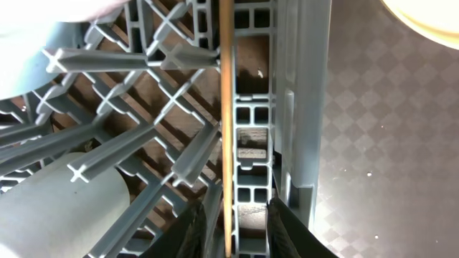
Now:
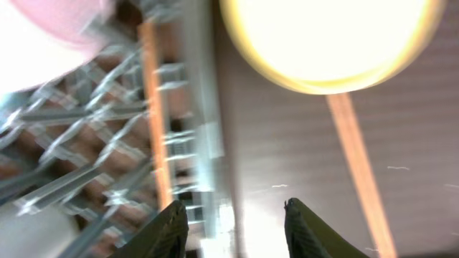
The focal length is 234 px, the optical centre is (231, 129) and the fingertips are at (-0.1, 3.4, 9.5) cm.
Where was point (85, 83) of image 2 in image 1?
[147, 21]
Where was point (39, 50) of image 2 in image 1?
out of view
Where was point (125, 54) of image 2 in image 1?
out of view
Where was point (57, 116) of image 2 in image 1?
[115, 60]
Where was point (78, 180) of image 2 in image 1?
[135, 142]
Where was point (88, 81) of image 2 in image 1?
[150, 19]
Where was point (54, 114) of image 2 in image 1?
[112, 57]
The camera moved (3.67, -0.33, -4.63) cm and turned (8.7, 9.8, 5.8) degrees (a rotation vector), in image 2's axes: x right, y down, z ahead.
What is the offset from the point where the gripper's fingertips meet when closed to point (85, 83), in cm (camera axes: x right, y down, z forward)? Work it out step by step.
Same point in image 1: (147, 21)
Lens distortion: small
Corrected for the turn = (147, 21) rotated by (-8.7, -9.8, -5.8) degrees = (95, 66)
Disparity in y = 66 − 83 = -17 px
Pixels from centre = 66 − 129 = -63 px
Depth = (focal length × move down − pixels from centre × move ahead) ÷ disparity = (234 × (-0.33) − (-63) × (-4.63)) ÷ (-17) = (-77.22 − 291.69) ÷ (-17) = -368.91 ÷ (-17) = 21.7 cm
Right of the camera ≈ -13.7 cm
Down from the camera ≈ -4.3 cm
Offset = (right, down, depth) − fingertips = (-13.7, -4.3, 21.7) − (-0.1, 3.4, 9.5) = (-13.6, -7.7, 12.2) cm
Between the fingers? no
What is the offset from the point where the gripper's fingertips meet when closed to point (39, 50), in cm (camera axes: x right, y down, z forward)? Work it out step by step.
Same point in image 1: out of view, so can't triangulate
Depth by eye ≈ 12.6 cm
Right of the camera ≈ -10.5 cm
Down from the camera ≈ -4.3 cm
Offset = (right, down, depth) − fingertips = (-10.5, -4.3, 12.6) − (-0.1, 3.4, 9.5) = (-10.4, -7.7, 3.1) cm
Between the fingers? no
